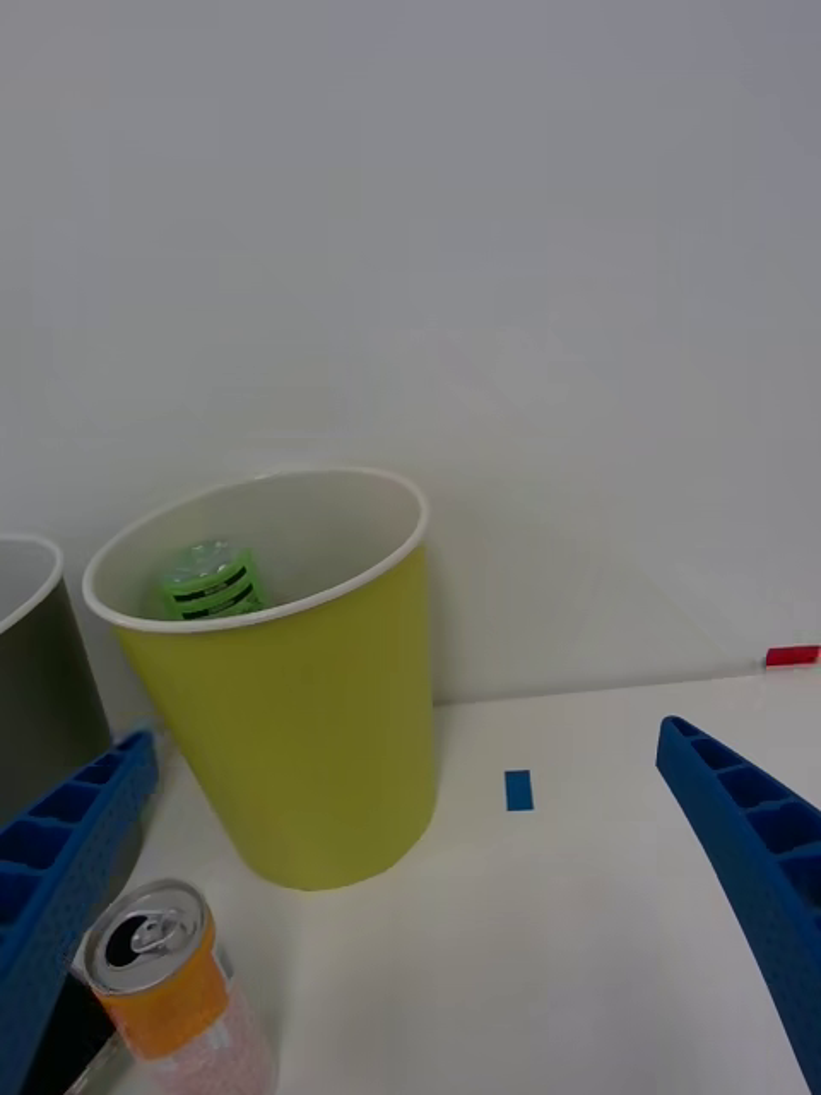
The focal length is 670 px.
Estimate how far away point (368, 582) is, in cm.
33.5
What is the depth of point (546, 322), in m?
0.435
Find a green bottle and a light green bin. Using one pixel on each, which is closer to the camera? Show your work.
Green bottle: at (211, 579), depth ≈ 43.9 cm
Light green bin: at (317, 753), depth ≈ 37.8 cm
Compare the depths: 37.8 < 43.9
Answer: light green bin
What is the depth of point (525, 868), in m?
0.432
